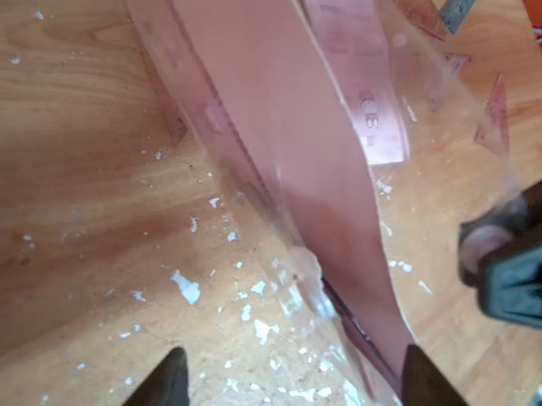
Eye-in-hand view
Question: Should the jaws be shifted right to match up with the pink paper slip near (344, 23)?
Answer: Yes.

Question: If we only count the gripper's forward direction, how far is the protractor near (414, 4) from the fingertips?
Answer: Roughly 34.8 cm.

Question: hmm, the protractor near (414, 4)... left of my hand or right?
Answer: Right.

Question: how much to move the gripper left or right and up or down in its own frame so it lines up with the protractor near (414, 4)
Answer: 14.0 cm to the right, then 8.6 cm up.

